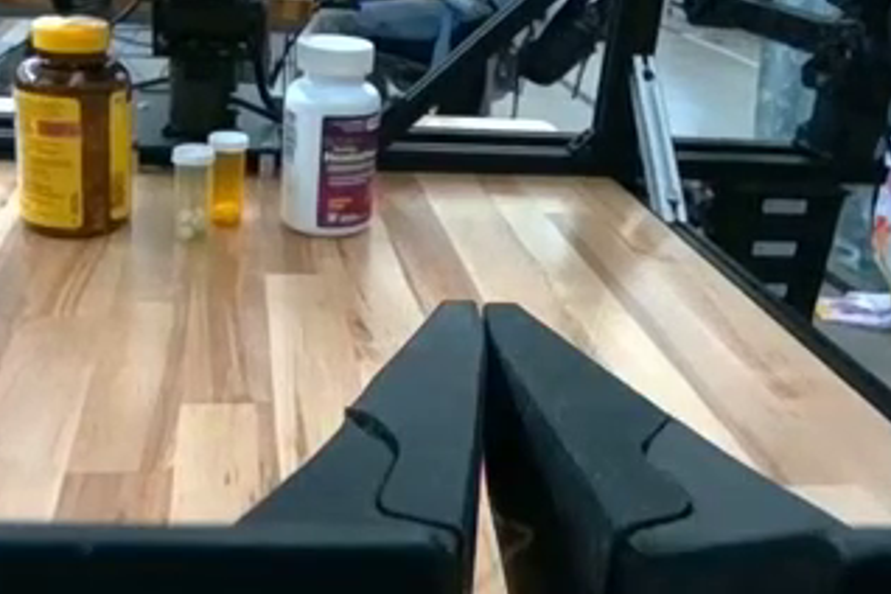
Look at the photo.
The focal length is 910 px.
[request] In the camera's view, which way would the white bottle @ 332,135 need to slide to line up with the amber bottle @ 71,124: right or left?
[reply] left
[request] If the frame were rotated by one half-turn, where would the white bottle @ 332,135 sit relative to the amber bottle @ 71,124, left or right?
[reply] left
